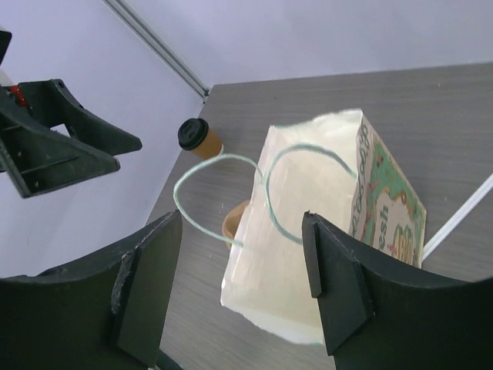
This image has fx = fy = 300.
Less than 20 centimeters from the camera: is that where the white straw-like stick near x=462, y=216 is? No
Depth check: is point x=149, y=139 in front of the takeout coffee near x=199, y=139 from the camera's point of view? No
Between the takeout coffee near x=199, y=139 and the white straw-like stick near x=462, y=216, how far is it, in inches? 21.0 inches
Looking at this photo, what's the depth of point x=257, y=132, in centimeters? 75.0 centimeters
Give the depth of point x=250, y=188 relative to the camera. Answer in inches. 27.0 inches
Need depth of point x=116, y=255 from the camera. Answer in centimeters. 8.9 centimeters
